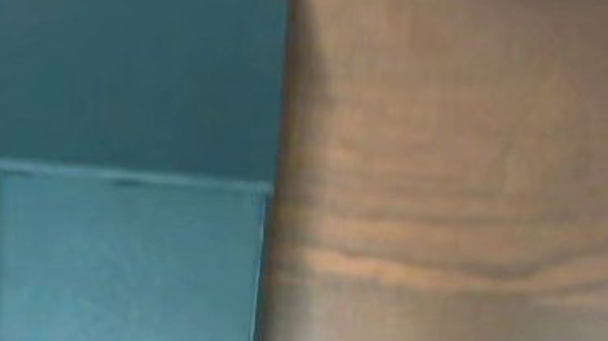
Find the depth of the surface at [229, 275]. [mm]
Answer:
341
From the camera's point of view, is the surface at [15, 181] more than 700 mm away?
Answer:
no
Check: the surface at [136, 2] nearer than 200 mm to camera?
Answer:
no
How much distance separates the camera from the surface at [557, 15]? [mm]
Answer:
356
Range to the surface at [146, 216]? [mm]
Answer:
336
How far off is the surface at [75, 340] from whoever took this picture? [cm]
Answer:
33.3
